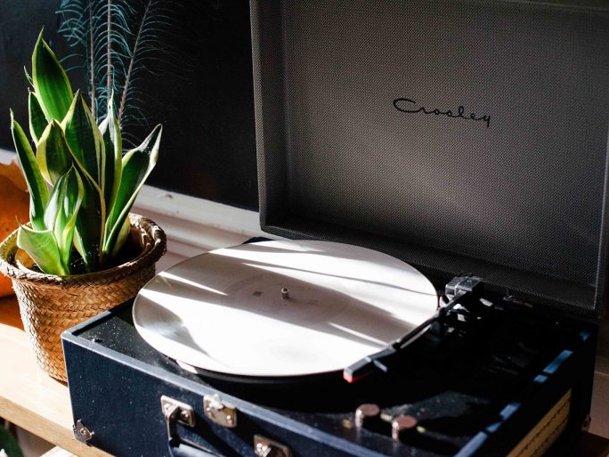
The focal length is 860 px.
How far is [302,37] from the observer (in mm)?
1024

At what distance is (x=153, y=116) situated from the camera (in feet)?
4.31

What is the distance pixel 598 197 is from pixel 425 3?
272mm

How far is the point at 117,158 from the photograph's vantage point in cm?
98

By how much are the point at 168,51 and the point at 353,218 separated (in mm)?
398

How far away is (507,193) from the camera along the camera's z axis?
3.06 ft

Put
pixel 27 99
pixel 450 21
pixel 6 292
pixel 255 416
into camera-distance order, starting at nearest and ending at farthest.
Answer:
pixel 255 416
pixel 450 21
pixel 6 292
pixel 27 99

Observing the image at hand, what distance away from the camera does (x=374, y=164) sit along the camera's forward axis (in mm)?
1029

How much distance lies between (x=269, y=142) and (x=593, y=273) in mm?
413

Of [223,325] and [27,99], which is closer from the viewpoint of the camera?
[223,325]

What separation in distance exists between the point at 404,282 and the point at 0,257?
1.61 ft

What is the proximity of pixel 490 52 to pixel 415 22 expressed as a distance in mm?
92

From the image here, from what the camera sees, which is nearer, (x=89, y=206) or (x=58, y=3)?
(x=89, y=206)

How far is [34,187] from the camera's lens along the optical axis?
97cm

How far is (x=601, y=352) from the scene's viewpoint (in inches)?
38.9

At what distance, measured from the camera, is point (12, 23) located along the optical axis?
1.45 meters

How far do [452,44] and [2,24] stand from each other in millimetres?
890

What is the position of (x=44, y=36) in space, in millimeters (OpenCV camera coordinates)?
(-431, -318, 1413)

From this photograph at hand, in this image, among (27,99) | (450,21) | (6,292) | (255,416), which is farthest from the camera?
(27,99)

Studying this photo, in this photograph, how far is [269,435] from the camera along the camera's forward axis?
2.34ft

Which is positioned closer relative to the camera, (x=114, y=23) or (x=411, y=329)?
(x=411, y=329)

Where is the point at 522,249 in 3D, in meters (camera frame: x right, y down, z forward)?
(0.24, 0.02, 0.94)

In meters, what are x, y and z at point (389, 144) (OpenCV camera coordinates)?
(0.10, -0.10, 1.01)
